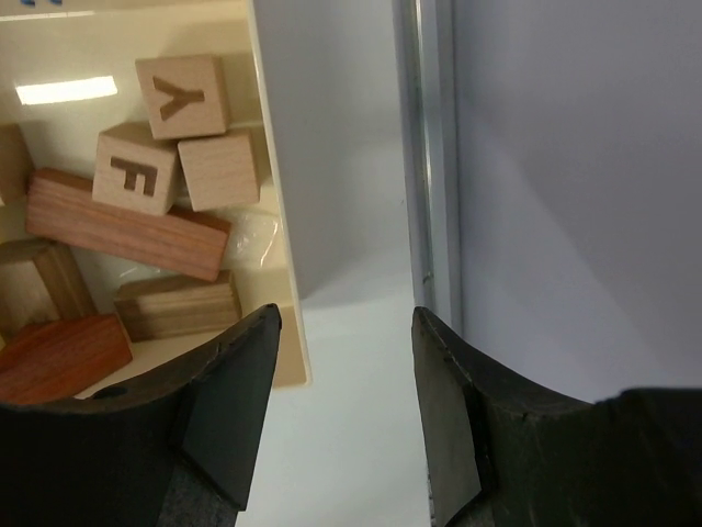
**Question:** Which direction should the tan cuboid @ column 176, row 304 be nudged, right or left, to bring it sideways toward the red-brown block @ column 60, row 356 in the picture?
**Answer:** Left

**Question:** After a quarter turn clockwise of the image, which of the red-brown block @ column 60, row 356 or the reddish-brown bar @ column 126, row 225 lies closer to the left edge?
**Answer:** The red-brown block

**Question:** If the metal rail @ column 428, row 143 started tipping sideways toward the reddish-brown bar @ column 126, row 225, which side of the metal rail @ column 428, row 143, right or left as the camera sees it, would need a brace?
**Answer:** Left

**Question:** From the camera's point of view, which way should the gripper move to reach the reddish-brown bar @ column 126, row 225, left or right?
**Answer:** Left

**Question:** Suppose someone at the camera is told the tan cuboid @ column 176, row 304 is leftward of the red-brown block @ column 60, row 356. Were they told the truth?
**Answer:** No

